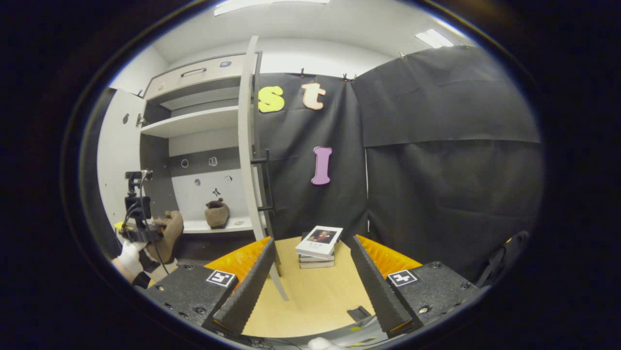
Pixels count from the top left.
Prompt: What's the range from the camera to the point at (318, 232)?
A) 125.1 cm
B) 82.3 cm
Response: B) 82.3 cm

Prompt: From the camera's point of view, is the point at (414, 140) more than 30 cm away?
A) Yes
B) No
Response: A) Yes

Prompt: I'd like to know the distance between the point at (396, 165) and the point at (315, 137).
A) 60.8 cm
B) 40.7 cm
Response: A) 60.8 cm

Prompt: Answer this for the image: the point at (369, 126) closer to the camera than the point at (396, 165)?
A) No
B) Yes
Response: A) No

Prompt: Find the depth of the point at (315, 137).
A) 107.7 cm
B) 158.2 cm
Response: A) 107.7 cm

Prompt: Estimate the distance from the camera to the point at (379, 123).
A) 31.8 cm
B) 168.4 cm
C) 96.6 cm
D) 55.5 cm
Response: C) 96.6 cm

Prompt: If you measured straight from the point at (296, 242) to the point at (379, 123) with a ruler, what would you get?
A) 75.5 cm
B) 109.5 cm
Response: B) 109.5 cm

